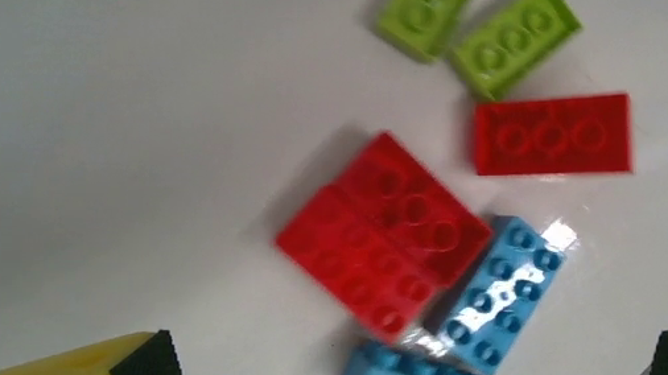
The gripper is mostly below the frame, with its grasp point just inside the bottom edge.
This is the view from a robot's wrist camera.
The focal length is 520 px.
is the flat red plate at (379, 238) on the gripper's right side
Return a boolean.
false
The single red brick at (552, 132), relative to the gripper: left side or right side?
right
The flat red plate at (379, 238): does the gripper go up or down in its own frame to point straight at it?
down
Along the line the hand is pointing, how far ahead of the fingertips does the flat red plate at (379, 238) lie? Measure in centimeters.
10.5 cm
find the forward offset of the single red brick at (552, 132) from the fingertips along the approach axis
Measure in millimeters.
135 mm
